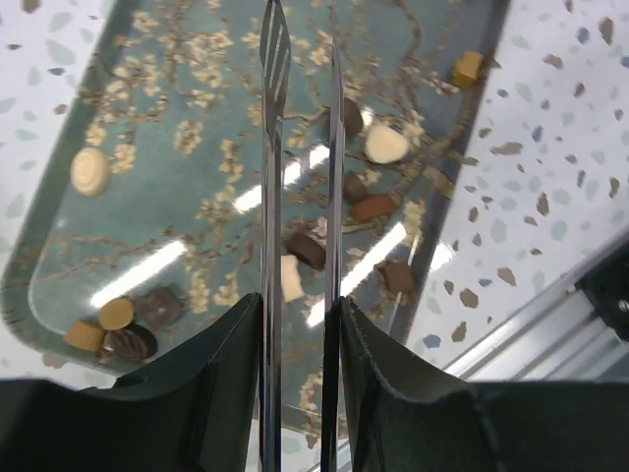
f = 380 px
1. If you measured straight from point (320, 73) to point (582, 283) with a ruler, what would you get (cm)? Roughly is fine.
30
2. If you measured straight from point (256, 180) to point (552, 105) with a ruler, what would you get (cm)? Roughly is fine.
28
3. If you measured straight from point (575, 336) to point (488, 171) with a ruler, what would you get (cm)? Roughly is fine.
17
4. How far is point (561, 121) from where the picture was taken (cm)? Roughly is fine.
35
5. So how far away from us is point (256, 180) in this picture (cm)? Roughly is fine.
31
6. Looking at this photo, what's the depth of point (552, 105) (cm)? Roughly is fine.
35
